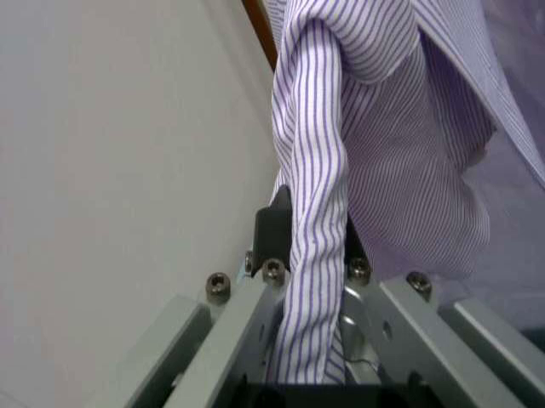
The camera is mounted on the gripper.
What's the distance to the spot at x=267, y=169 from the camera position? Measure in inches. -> From the viewpoint of this photo, the spot at x=267, y=169 is 32.1in away.
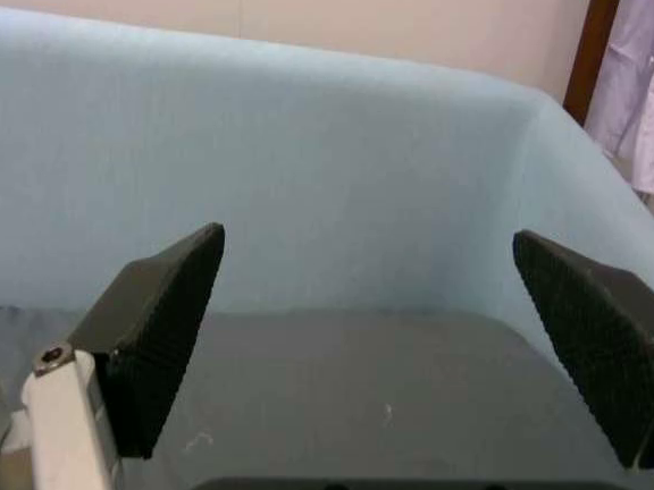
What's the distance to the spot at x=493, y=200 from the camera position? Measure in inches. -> From the viewpoint of this photo, the spot at x=493, y=200 is 29.5in away.
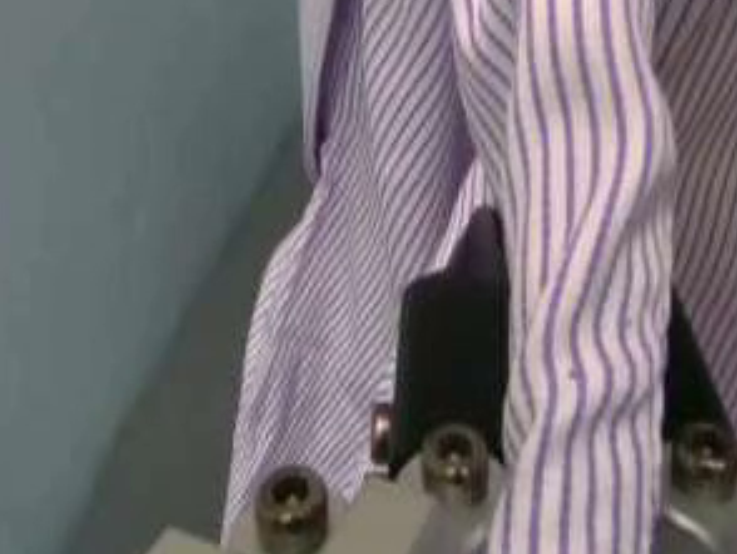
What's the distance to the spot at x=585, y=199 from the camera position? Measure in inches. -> From the viewpoint of this photo, the spot at x=585, y=199 is 4.0in away.
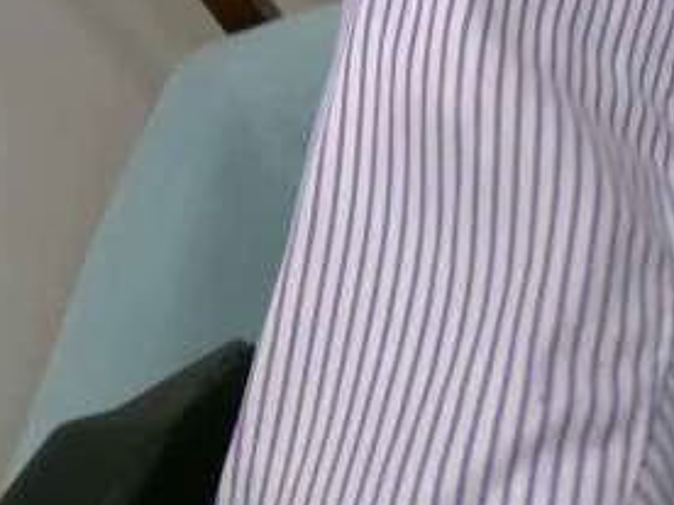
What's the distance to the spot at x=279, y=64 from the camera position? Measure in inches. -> From the viewpoint of this photo, the spot at x=279, y=64 is 25.9in away.
